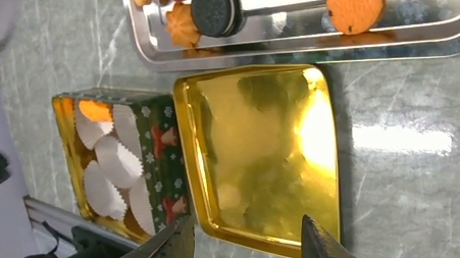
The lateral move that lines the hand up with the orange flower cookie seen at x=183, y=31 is 3 inches left.
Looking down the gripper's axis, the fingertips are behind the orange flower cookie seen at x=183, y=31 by 10 inches.
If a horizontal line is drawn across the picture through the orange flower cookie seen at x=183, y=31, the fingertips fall below it.
